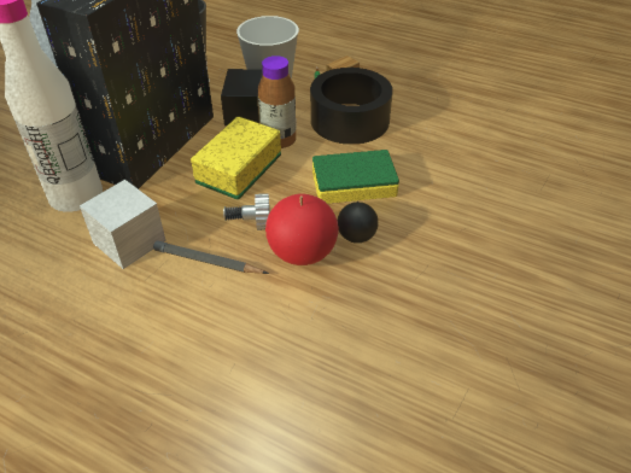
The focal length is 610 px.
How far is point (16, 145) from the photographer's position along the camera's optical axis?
2.475 ft

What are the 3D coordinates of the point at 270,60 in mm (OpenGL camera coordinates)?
(-51, 201, -691)

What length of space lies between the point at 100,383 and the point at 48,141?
248 mm

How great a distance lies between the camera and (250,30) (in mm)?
825

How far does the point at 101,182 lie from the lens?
705 mm

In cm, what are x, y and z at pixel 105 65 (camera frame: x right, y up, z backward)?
(-20.3, 16.5, -58.2)

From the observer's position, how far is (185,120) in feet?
2.416

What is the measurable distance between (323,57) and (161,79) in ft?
1.032

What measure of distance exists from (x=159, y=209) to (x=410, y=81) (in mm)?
406

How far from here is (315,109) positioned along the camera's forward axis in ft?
2.458

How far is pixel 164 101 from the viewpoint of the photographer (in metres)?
0.687

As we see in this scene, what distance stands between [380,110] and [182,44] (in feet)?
0.801

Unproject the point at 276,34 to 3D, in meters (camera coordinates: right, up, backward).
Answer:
(-0.054, 0.281, -0.838)

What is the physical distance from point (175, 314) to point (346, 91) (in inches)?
15.43

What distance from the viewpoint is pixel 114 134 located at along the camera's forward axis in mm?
638

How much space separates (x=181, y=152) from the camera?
2.441 ft

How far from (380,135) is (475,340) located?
12.31 inches

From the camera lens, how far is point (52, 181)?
63.9 cm
